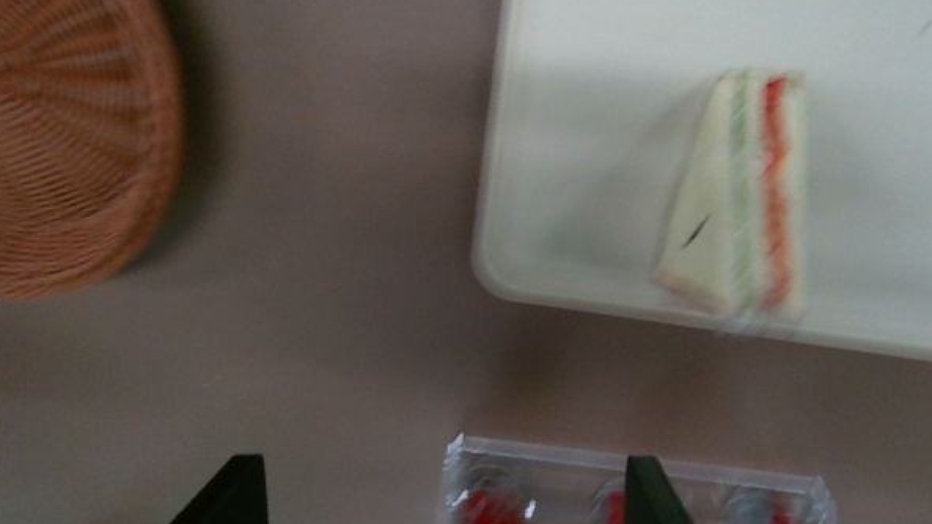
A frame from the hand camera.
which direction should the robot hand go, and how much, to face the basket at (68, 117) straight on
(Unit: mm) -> 268 mm left, 109 mm up.
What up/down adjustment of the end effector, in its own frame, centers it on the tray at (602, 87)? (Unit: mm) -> 125 mm up.
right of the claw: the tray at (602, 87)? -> Yes.
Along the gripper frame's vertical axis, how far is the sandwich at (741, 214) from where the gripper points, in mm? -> 53 mm up.
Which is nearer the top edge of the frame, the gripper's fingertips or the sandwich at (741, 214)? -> The sandwich at (741, 214).
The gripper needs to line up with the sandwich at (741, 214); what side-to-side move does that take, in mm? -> 141 mm right.
